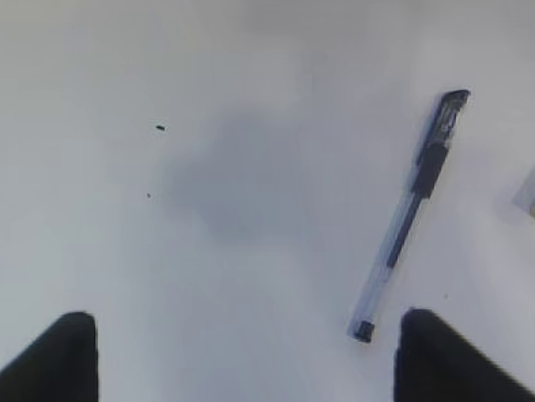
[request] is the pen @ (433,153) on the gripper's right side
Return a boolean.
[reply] True
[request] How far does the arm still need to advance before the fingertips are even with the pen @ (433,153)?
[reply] 23.8 cm
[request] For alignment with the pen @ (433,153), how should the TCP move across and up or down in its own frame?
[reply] Right: 10.1 cm and down: 4.1 cm
